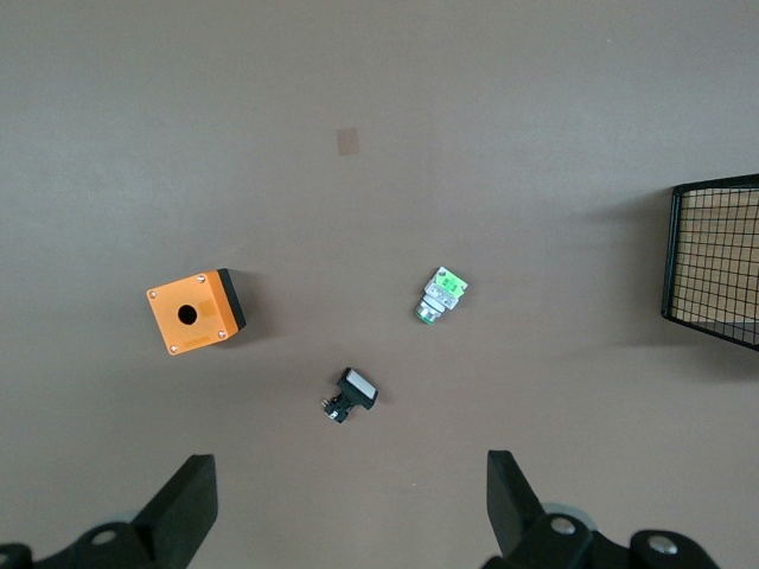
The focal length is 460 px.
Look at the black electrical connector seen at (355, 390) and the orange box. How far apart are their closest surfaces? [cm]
12.7
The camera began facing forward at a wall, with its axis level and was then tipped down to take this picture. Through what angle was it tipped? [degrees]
82
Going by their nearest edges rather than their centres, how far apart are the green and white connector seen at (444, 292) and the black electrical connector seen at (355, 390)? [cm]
10.0
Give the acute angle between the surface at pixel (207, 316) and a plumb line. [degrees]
89
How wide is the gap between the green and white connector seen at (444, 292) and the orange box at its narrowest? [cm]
19.9
